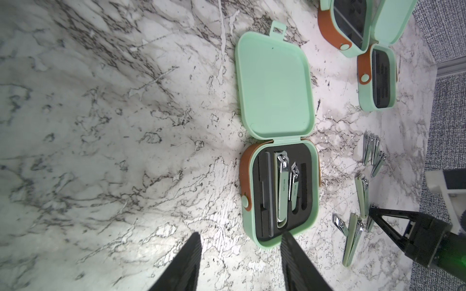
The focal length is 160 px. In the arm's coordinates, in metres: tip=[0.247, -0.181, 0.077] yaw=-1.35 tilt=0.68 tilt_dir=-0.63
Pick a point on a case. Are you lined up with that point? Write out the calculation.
Case: pixel (272, 66)
Where the gripper would land if lowered vertically: (200, 203)
Error right in the picture ≈ 0.086 m
Error up in the picture ≈ 0.136 m
Picture right, in the arm's axes = (cos(yaw), sin(yaw)) = (cos(-1.35), sin(-1.35)) = (0.219, -0.976)
Picture up, in the arm's axes = (-sin(yaw), cos(yaw)) = (0.976, 0.219)
Move = error right × picture right + error up × picture up = 0.086 × (0.219, -0.976) + 0.136 × (0.976, 0.219) = (0.152, -0.054) m
Goal = tip + move = (0.247, -0.181) + (0.152, -0.054) = (0.399, -0.235) m
Distance to move = √(0.152² + (-0.054)²) = 0.161 m
Lined up (within 0.02 m)? 0.161 ≥ 0.02, so no
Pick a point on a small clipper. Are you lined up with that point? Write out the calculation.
Small clipper: pixel (295, 172)
Where the gripper would land if lowered vertically: (200, 203)
Error right in the picture ≈ 0.112 m
Error up in the picture ≈ 0.019 m
Picture right, in the arm's axes = (cos(yaw), sin(yaw)) = (cos(-1.35), sin(-1.35)) = (0.219, -0.976)
Picture up, in the arm's axes = (-sin(yaw), cos(yaw)) = (0.976, 0.219)
Move = error right × picture right + error up × picture up = 0.112 × (0.219, -0.976) + 0.019 × (0.976, 0.219) = (0.043, -0.105) m
Goal = tip + move = (0.247, -0.181) + (0.043, -0.105) = (0.290, -0.286) m
Distance to move = √(0.043² + (-0.105)²) = 0.113 m
Lined up (within 0.02 m)? 0.113 ≥ 0.02, so no
